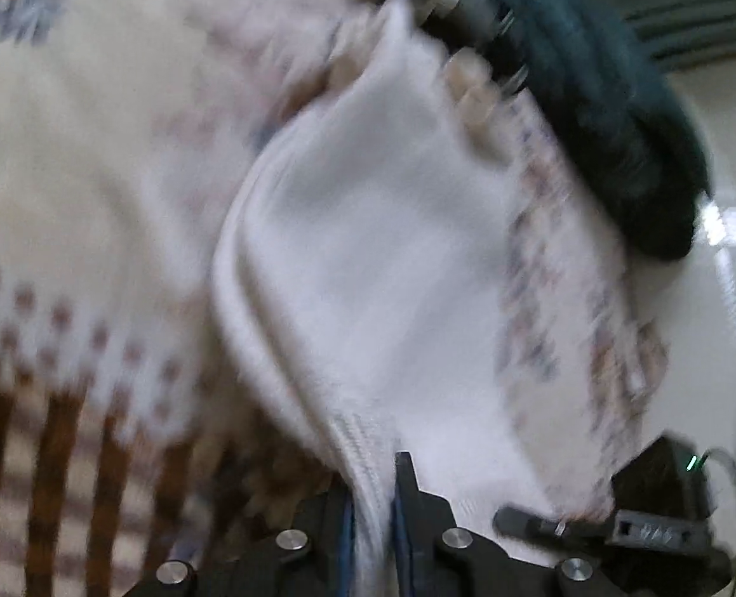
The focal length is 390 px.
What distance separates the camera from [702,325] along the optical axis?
759 millimetres

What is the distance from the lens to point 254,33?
229mm

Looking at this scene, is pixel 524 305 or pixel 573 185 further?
pixel 573 185

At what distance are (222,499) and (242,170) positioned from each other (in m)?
0.171

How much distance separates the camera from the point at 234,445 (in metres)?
0.167

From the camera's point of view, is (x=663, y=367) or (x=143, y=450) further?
(x=663, y=367)

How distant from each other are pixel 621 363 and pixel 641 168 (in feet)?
1.373

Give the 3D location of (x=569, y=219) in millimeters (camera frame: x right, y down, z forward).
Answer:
(336, -143, 590)

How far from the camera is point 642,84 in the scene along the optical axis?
1.717 feet

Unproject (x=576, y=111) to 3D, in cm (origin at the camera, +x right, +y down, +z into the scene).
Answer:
(36.1, -34.6, 56.4)

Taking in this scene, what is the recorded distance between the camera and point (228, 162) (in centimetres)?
19.8

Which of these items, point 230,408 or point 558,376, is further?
point 558,376

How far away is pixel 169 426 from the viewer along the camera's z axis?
0.494ft

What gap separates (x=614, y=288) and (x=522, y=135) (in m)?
0.461

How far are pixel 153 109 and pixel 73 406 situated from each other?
0.512ft

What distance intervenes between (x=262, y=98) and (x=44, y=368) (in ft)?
0.649

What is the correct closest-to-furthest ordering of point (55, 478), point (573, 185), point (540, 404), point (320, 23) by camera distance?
1. point (55, 478)
2. point (320, 23)
3. point (540, 404)
4. point (573, 185)

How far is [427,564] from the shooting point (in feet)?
0.204

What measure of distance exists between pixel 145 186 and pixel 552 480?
493 mm

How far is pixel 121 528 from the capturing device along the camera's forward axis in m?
0.122

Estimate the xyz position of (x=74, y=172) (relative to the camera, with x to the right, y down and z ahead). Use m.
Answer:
(-0.137, -0.066, 0.140)

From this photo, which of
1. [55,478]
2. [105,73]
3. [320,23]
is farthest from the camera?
[320,23]

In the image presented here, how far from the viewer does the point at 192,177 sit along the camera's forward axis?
0.598ft
